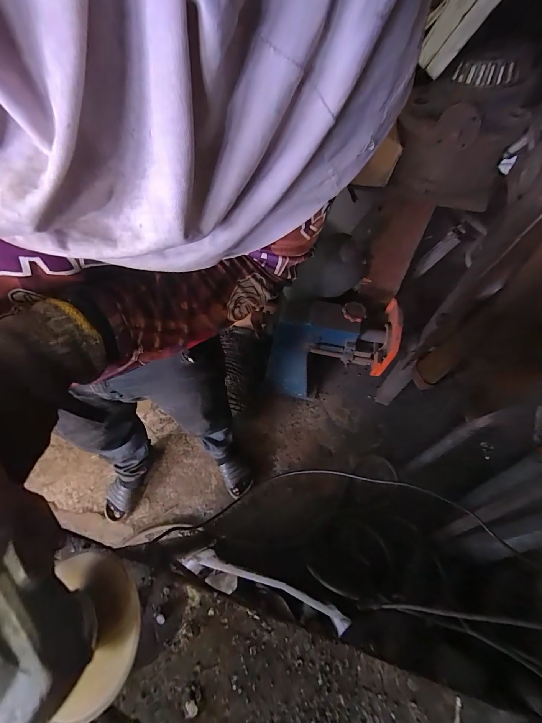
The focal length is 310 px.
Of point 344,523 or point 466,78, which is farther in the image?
point 344,523

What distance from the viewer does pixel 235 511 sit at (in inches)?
40.06

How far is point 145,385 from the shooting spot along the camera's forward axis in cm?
48.5

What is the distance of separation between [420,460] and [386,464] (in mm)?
108

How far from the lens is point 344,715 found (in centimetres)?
17.1

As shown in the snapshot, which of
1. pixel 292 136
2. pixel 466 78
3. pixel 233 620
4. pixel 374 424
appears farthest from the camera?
pixel 374 424

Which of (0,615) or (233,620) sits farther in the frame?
(233,620)

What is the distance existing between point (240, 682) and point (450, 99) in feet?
2.484

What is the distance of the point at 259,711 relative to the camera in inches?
6.78

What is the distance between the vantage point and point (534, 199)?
45.8 cm

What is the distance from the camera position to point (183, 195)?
148mm

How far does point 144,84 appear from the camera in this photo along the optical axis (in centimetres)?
12.8

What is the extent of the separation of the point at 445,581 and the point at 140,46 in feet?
3.482

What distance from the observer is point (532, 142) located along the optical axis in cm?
54.4

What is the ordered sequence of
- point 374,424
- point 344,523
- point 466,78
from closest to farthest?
1. point 466,78
2. point 344,523
3. point 374,424

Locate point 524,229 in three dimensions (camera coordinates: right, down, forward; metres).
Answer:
(0.344, -0.179, 0.418)

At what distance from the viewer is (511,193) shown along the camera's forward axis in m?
0.554

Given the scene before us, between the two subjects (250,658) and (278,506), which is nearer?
(250,658)

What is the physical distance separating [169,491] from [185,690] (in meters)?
0.972

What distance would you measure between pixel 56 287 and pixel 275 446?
0.977 m

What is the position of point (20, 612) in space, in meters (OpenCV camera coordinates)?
(-0.099, 0.099, 0.121)

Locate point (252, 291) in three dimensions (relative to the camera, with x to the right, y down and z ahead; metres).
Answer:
(-0.018, -0.065, 0.289)

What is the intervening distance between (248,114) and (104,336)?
17.4cm
